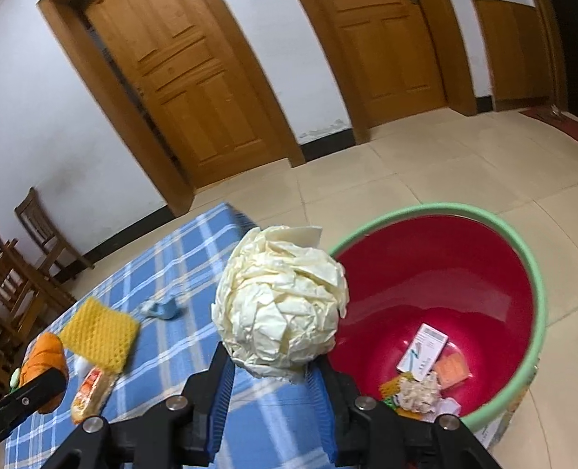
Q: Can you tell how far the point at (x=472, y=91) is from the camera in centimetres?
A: 152.5 centimeters.
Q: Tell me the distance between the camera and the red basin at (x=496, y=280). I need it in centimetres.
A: 25.4 centimeters.
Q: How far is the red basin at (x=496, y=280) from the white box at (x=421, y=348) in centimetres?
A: 19.0 centimeters.
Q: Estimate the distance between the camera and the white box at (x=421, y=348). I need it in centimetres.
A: 39.1 centimeters.
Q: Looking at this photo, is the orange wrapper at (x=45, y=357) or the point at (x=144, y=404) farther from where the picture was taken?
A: The point at (x=144, y=404).
